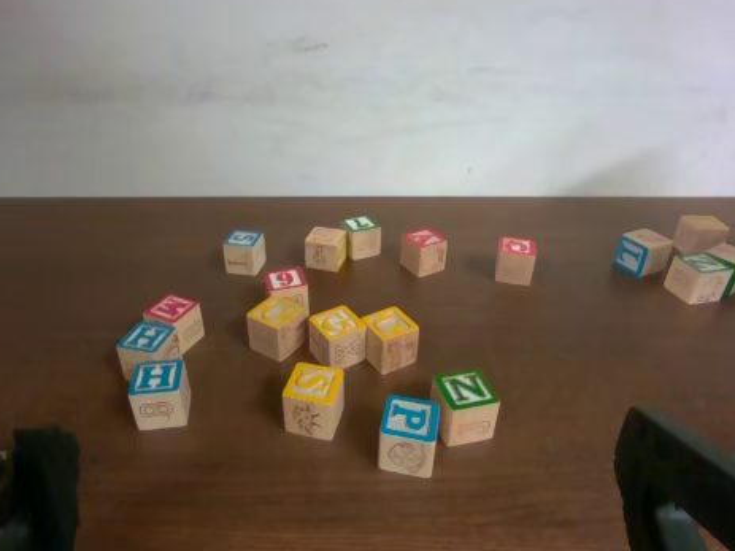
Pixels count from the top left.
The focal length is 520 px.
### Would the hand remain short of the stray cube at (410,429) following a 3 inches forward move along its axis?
Yes

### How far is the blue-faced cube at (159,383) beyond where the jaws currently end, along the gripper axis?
Close to 6.8 inches.

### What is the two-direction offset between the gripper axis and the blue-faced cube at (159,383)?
The gripper should go 4.0 inches to the left and 5.0 inches down.

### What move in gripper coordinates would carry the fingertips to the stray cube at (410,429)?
In the end effector's own frame, reaching the stray cube at (410,429) takes a move of 1.7 inches to the right, 5.1 inches down and 5.5 inches forward.

